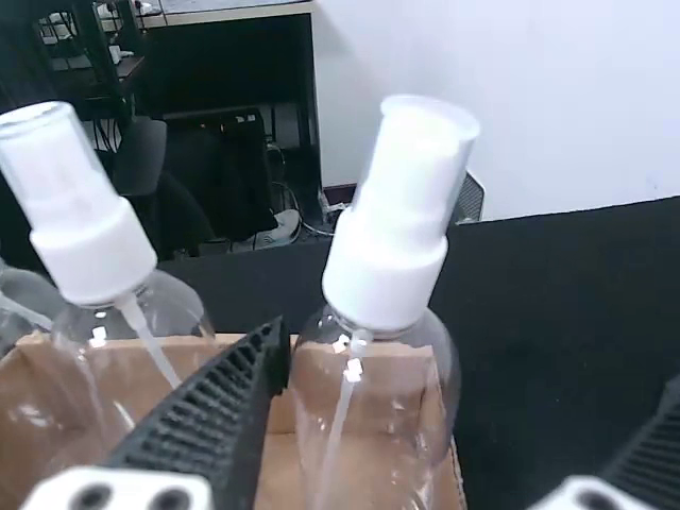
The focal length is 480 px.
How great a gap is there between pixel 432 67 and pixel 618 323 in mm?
882

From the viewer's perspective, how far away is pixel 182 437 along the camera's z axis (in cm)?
8.7

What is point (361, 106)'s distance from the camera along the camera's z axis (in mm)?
1347

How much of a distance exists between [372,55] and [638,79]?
2.762 feet

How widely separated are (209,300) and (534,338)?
0.169 m

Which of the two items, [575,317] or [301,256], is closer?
[575,317]

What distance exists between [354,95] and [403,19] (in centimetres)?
25.7

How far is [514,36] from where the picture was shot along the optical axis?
2.330ft

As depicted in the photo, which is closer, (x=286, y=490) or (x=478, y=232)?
(x=286, y=490)

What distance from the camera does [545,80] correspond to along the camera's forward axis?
647 millimetres

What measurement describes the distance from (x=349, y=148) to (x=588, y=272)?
4.019 feet

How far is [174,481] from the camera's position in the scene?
0.075 meters

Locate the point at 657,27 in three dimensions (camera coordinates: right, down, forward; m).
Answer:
(0.317, -0.218, 0.471)

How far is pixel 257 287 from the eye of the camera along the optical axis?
27.1 centimetres

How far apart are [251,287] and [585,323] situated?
0.173m

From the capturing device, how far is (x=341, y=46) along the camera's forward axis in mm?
1265

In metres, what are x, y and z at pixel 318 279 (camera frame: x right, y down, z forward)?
(-0.009, 0.018, 0.273)

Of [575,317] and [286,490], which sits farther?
[575,317]

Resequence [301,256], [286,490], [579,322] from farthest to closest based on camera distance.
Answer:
[301,256] > [579,322] > [286,490]

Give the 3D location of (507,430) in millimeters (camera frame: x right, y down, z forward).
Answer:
(70, 73, 195)

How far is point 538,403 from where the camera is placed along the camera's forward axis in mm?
204

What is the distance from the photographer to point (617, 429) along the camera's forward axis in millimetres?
192

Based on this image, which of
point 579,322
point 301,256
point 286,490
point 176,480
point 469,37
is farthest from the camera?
point 469,37
